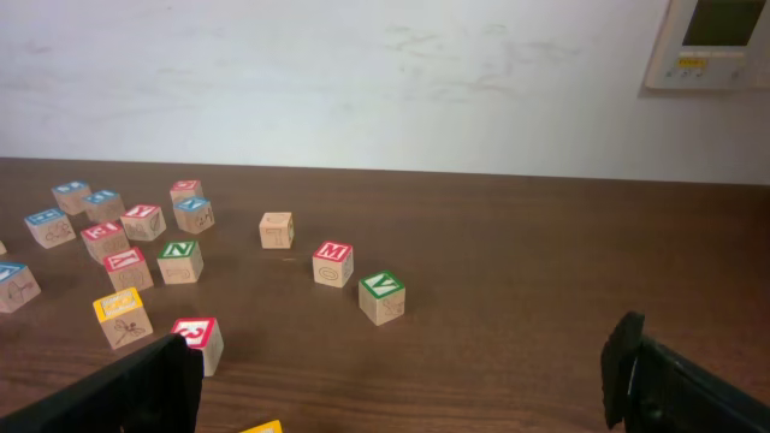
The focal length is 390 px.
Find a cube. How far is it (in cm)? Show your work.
Position in the image: (332, 257)
Opposite edges: (333, 242), (333, 285)
Apparent size = 285 - 242 = 43 px
Real size ≈ 4.2 cm
Depth = focal length * real size / apparent size = 390 * 4.2 / 43 = 38.1 cm
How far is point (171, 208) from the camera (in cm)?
51.0
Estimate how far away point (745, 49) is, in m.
0.508
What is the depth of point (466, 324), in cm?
33.9
